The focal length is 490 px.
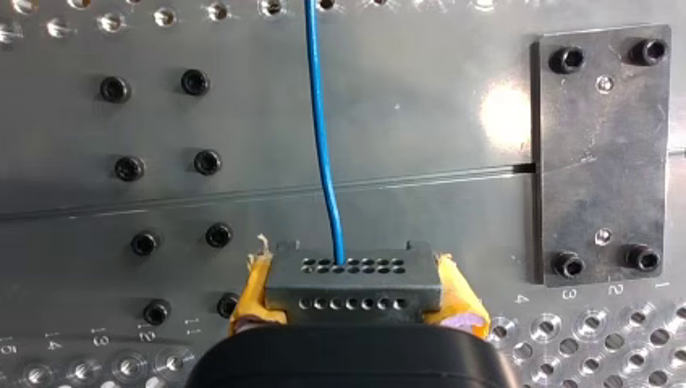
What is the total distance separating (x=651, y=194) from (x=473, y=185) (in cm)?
7.0

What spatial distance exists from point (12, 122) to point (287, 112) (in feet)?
0.348

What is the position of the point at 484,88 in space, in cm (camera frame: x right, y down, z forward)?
(5.4, -4.6, 18.9)

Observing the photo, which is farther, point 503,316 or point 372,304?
point 503,316

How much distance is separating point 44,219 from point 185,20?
0.097 meters

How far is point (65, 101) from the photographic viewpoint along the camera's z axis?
0.187 m

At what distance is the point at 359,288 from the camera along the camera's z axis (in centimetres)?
10.7

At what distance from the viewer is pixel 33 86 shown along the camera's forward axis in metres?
0.186

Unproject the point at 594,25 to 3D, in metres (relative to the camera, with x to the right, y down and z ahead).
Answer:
(0.094, -0.069, 0.185)

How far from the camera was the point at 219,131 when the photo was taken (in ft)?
0.625

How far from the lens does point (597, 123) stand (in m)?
0.188

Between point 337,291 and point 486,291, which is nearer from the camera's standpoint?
point 337,291

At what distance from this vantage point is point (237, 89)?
18.7 cm

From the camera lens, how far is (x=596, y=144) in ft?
0.624

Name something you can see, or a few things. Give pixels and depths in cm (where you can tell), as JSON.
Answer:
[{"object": "blue cable", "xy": [324, 146]}, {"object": "dark plate", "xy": [604, 154], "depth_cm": 19.1}]

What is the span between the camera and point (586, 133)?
18.9 centimetres

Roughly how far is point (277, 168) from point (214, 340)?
3.12 inches
